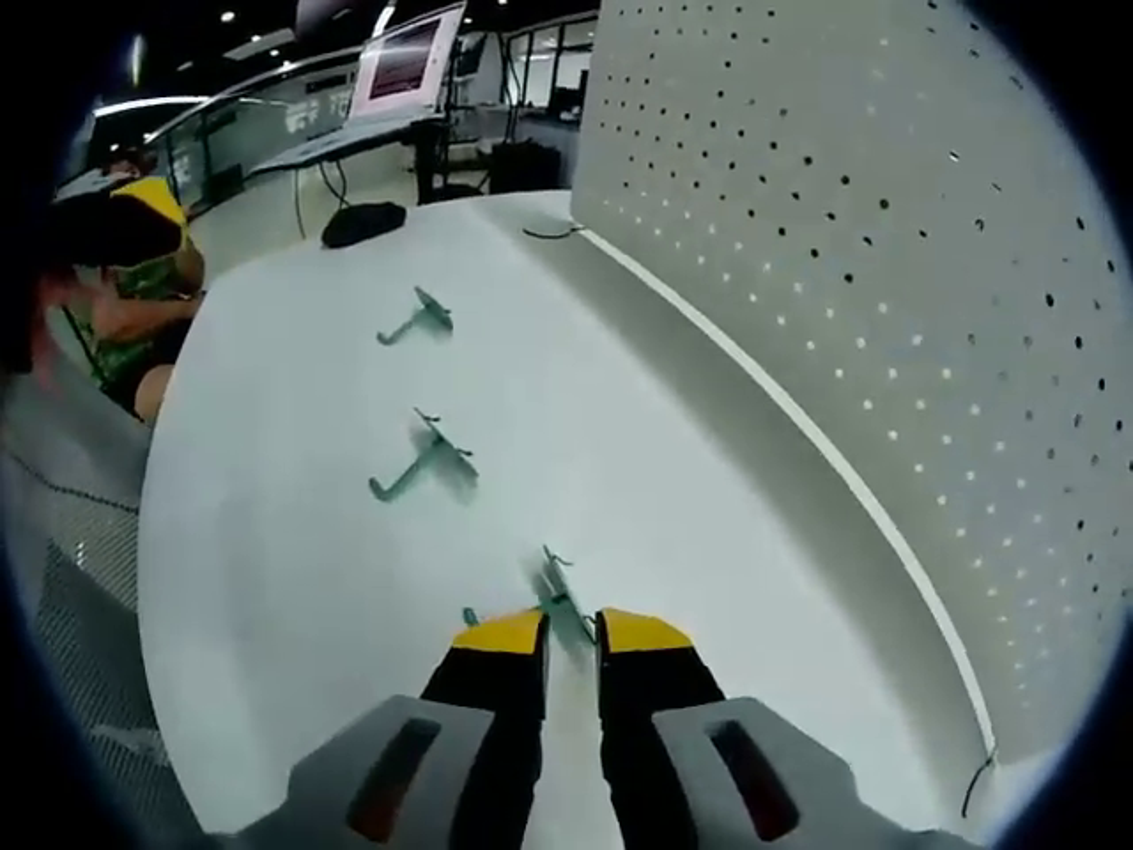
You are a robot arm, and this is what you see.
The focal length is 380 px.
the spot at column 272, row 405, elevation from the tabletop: 0.0 cm
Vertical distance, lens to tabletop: 14.6 cm
